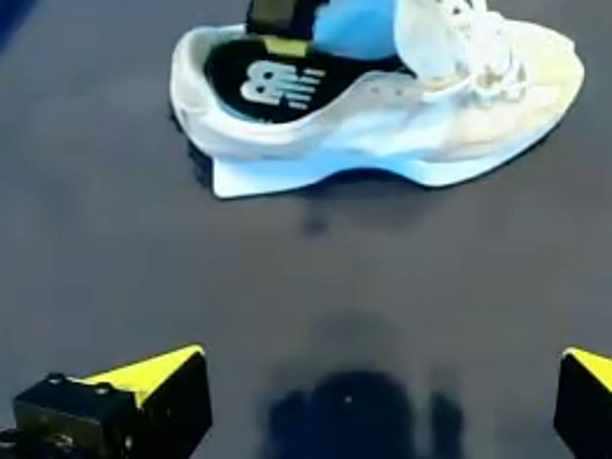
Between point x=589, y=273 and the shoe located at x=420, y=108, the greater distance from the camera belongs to point x=589, y=273.
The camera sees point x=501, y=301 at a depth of 319 mm.
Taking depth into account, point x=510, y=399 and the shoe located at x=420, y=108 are 205 mm apart.
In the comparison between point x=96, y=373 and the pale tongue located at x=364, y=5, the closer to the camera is the pale tongue located at x=364, y=5.
